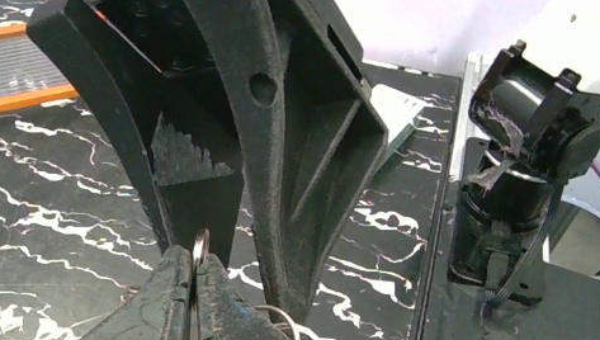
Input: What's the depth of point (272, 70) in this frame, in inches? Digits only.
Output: 5.8
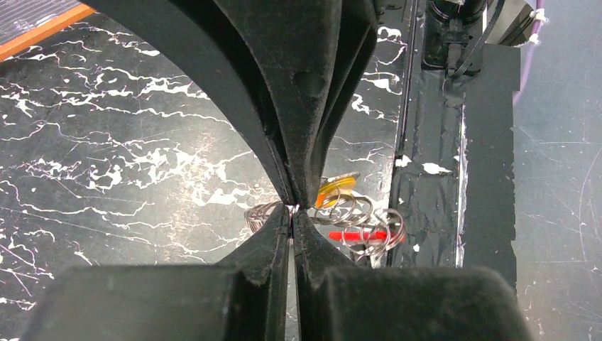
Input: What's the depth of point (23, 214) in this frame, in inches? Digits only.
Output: 14.0
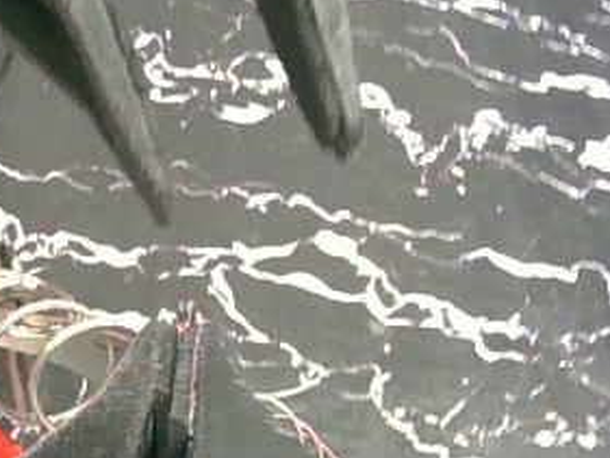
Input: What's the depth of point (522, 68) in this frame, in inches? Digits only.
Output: 22.8
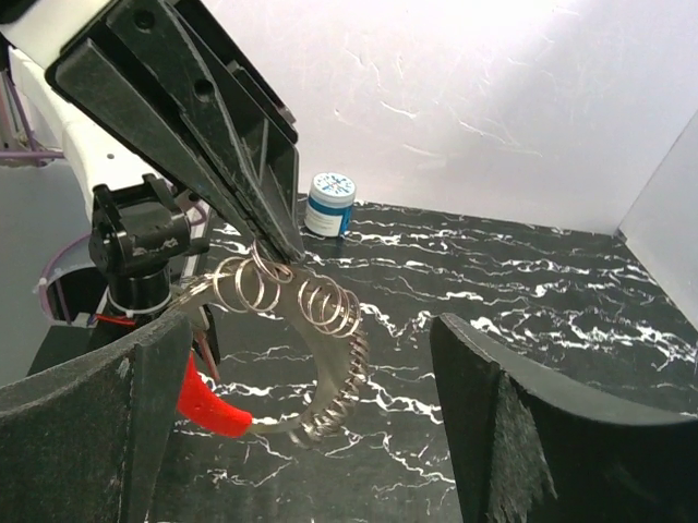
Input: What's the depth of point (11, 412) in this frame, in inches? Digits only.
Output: 2.8
